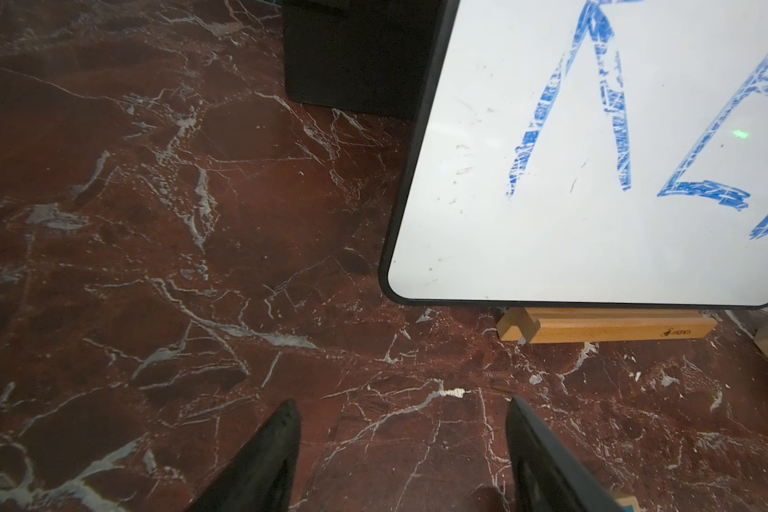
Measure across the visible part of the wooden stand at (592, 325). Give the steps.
Physical size ≈ 19.2 cm
Edges: (497, 325), (714, 327)
Size in the image = √((714 − 497)² + (327 − 325)²) = 217 px
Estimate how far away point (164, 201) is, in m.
0.229
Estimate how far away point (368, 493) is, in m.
0.189
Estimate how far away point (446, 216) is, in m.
0.166
